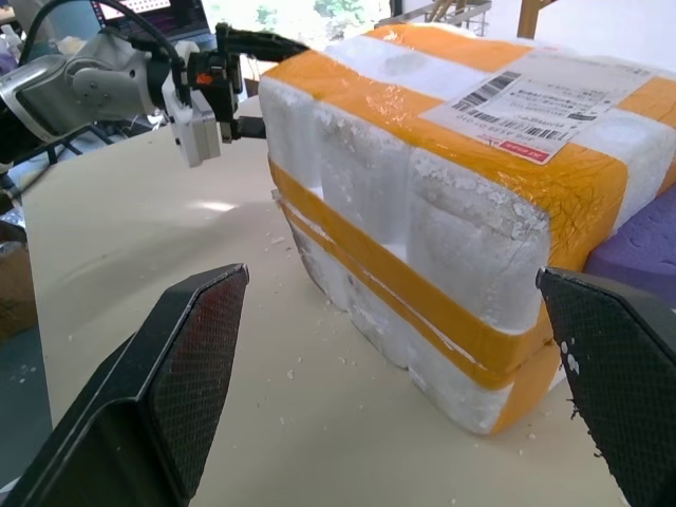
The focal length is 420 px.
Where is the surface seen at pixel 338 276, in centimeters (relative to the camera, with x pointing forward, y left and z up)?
(33.8, -0.4, -1.8)

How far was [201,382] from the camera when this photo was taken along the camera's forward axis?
73mm

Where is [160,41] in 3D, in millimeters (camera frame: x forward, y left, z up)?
(341, 144, 176)

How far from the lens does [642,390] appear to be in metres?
0.066

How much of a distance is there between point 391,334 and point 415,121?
0.528ft

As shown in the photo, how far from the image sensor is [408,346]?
0.291 metres

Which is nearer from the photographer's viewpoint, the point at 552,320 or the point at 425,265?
the point at 552,320

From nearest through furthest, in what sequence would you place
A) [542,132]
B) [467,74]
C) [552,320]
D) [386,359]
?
[552,320]
[542,132]
[467,74]
[386,359]

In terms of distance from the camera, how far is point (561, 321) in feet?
0.300

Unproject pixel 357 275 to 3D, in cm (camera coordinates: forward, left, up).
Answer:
(30.0, -1.7, -1.6)

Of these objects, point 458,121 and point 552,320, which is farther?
point 458,121

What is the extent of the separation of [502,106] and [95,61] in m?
0.330

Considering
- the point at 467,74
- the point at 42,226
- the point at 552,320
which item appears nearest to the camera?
the point at 552,320

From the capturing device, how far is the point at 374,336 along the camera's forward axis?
343 mm

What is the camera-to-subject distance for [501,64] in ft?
0.802

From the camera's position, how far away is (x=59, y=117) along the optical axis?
36.7 cm

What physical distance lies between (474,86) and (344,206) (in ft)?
0.335

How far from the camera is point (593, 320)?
0.260 ft

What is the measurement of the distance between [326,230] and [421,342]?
105 millimetres

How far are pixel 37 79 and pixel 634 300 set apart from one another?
441mm

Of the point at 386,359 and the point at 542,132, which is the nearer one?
the point at 542,132

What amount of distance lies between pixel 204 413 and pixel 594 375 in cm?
7.3

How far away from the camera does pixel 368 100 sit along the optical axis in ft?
0.773
